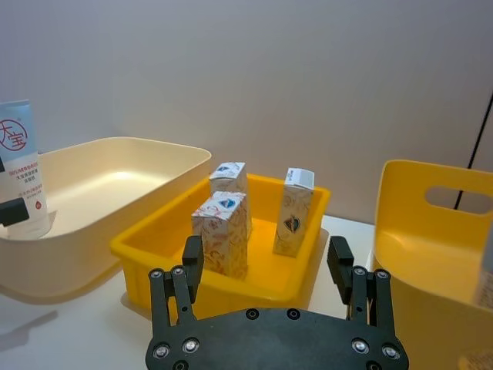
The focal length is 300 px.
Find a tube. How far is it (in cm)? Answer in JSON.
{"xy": [21, 184], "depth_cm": 37.4}
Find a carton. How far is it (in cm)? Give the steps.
Pixel: (300, 180)
Edge pixels: (286, 255), (302, 169)
Apparent span = √((302 - 286)² + (255 - 169)²) = 87 px
Actual span ≈ 11.3 cm
Distance = focal length · actual span / apparent span = 300 · 11.3 / 87 = 39.0 cm
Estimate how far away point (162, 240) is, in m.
0.35
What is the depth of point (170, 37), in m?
0.51
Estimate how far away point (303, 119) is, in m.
0.48
